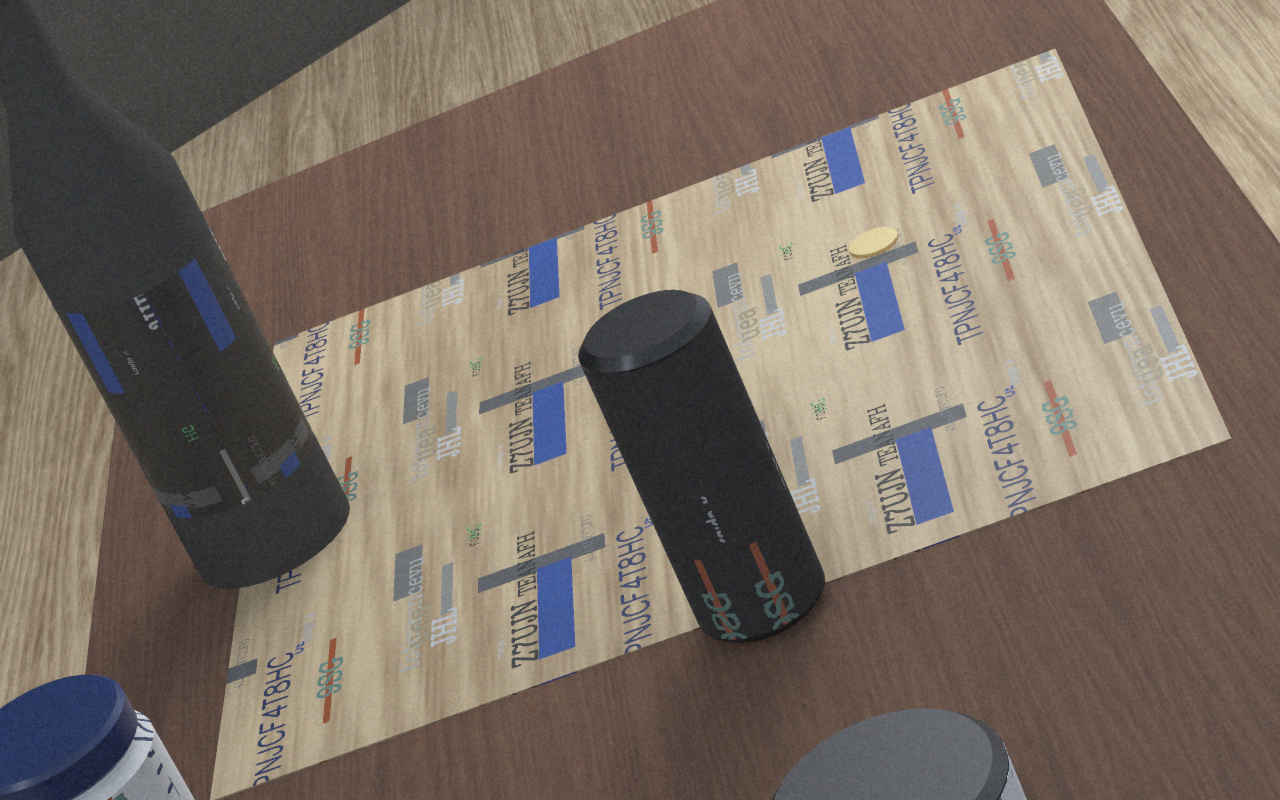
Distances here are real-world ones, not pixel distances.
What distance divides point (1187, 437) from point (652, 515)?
211 mm

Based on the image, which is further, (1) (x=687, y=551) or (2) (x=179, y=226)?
(2) (x=179, y=226)

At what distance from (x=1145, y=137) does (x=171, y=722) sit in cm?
51.8

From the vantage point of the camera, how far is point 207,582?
1.38 meters

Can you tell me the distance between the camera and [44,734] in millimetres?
1090

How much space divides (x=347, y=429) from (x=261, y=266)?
24.5 cm

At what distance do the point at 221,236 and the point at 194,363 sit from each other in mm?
439

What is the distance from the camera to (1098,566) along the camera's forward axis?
3.695ft

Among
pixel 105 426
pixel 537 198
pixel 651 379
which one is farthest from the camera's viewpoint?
pixel 105 426

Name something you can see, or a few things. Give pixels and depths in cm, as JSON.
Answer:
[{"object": "can", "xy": [702, 465], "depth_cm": 112.7}]

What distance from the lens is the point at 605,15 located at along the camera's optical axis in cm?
360.4

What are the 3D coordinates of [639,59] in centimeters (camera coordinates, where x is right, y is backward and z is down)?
(0.0, -173.1, -19.4)

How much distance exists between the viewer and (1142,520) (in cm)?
114.1

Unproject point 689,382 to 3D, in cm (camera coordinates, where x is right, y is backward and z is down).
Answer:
(1.8, -111.4, -0.6)

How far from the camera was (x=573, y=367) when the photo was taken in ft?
4.69

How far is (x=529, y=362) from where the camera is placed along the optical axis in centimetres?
145.1

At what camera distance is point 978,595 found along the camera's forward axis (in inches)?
44.88
